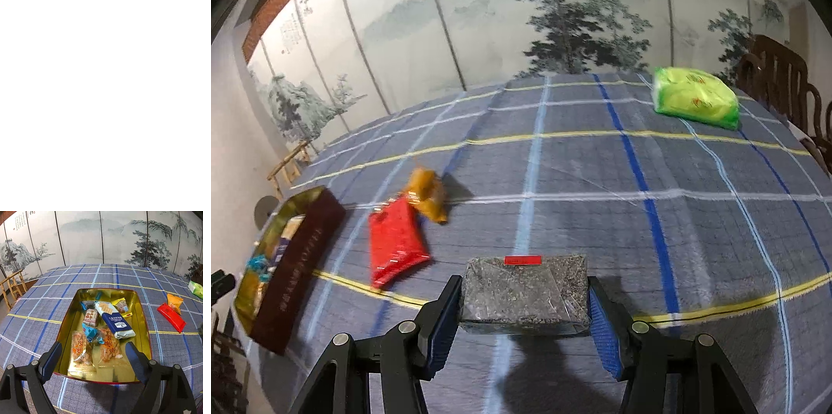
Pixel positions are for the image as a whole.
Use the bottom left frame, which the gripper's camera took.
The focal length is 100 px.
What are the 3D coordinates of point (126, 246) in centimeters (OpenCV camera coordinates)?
(28.9, -73.1, 85.8)

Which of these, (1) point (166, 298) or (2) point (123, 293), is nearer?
(2) point (123, 293)

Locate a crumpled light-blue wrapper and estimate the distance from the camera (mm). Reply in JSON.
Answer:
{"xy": [90, 332], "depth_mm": 172}

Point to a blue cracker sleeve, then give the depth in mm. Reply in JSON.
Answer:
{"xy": [115, 320], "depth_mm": 217}

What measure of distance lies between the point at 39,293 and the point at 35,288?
8.5 centimetres

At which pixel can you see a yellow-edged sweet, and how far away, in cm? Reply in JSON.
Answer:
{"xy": [121, 306], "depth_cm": 25.8}

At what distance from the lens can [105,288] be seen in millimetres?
278

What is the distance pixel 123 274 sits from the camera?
463 mm

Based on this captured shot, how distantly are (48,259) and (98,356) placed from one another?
1.389 m

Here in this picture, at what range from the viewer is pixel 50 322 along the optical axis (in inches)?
10.12

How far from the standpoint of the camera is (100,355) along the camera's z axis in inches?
7.57

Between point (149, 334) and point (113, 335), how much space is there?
0.101m

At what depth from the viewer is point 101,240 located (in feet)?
2.788

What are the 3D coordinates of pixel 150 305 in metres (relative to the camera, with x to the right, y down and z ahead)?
(0.167, -0.026, 0.299)

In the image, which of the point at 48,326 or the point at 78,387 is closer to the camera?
the point at 78,387

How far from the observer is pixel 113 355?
0.567 ft

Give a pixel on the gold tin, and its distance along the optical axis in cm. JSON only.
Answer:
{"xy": [69, 317], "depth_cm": 22.5}

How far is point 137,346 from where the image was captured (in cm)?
20.1

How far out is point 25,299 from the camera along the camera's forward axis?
1.172ft

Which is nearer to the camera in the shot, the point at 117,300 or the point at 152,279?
the point at 117,300

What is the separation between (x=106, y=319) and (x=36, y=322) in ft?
0.729
